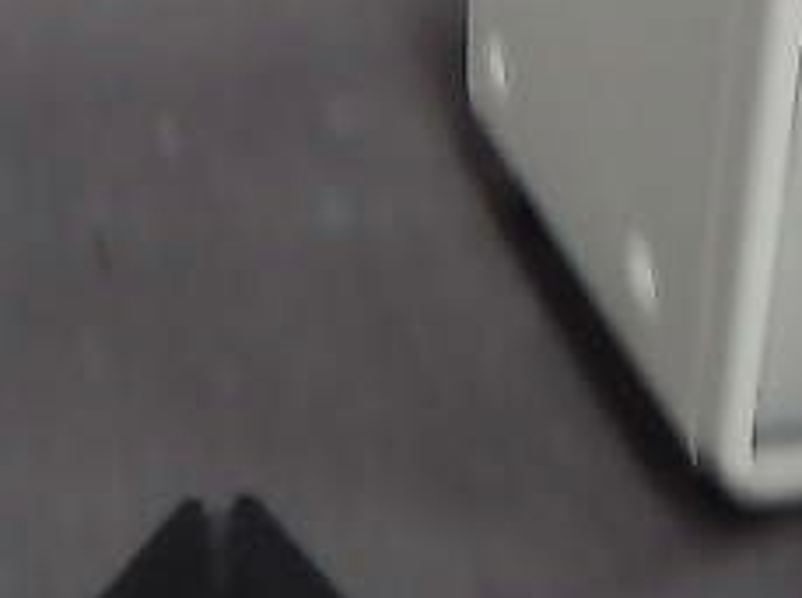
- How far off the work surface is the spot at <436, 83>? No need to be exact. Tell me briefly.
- Its height is 0 centimeters.
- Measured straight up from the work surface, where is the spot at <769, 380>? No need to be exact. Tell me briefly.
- Its height is 6 centimeters.
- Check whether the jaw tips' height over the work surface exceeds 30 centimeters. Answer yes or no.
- No
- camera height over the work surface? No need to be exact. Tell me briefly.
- It's 25 centimeters up.
